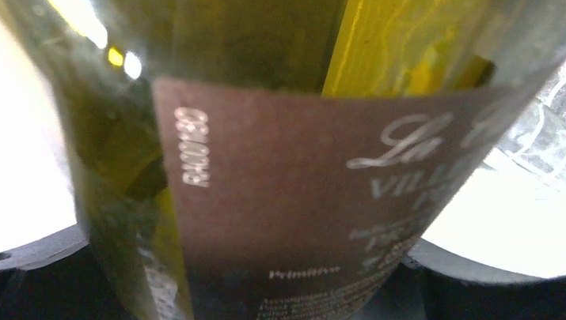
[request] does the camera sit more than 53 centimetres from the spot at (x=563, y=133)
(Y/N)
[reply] N
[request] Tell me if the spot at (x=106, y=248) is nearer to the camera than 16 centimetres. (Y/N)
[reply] Y
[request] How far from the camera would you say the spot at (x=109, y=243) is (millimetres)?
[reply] That's 74 millimetres.
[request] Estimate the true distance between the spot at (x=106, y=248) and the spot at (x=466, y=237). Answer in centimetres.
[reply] Roughly 46.3 centimetres in a straight line.
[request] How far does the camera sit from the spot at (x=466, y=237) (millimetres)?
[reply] It's about 443 millimetres away.
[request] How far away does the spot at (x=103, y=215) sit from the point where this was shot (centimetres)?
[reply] It's about 6.9 centimetres away.
